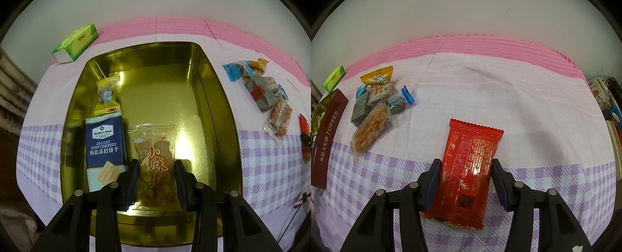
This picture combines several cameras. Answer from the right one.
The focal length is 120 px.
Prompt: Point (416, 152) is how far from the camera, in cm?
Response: ~12.9 cm

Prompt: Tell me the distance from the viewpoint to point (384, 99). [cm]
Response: ~14.9 cm

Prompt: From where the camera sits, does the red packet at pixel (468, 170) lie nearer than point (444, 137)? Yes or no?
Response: Yes

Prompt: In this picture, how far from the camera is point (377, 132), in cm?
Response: ~12.9 cm

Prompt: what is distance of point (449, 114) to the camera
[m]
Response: ~0.154 m

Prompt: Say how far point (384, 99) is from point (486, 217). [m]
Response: ~0.206 m

